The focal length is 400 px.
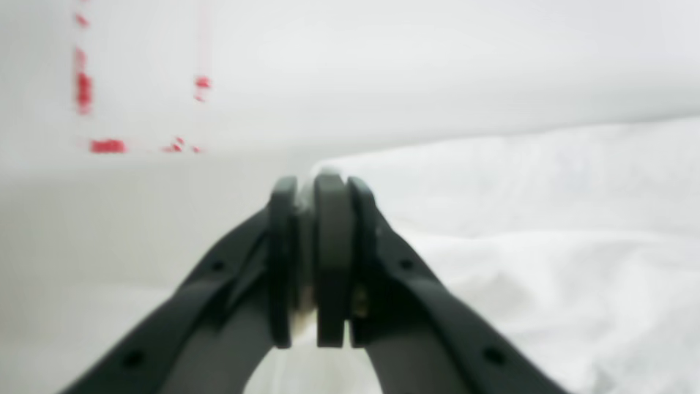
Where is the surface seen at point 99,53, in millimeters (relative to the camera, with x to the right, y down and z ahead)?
(-160, -92, 247)

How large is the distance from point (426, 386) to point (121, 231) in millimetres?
218

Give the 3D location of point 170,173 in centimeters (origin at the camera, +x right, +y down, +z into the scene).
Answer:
(-10.7, -1.4, 23.2)

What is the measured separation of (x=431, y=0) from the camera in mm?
236

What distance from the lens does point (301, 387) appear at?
21.3cm

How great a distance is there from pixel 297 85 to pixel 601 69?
0.536 ft

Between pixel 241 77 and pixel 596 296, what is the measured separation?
22.5cm

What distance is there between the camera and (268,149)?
9.11 inches

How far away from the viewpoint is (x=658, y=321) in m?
0.20

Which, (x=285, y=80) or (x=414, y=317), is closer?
(x=414, y=317)

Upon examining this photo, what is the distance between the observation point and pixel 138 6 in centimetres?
25.0

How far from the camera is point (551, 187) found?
220 millimetres

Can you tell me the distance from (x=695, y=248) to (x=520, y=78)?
122 millimetres

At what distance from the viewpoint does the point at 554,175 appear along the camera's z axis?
22.0 centimetres

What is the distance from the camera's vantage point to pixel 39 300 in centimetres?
22.1

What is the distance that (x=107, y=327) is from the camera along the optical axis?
21.8cm

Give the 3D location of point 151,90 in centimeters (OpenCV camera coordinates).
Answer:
(-12.2, -6.5, 24.0)

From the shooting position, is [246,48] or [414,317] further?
[246,48]

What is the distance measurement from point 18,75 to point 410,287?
302mm
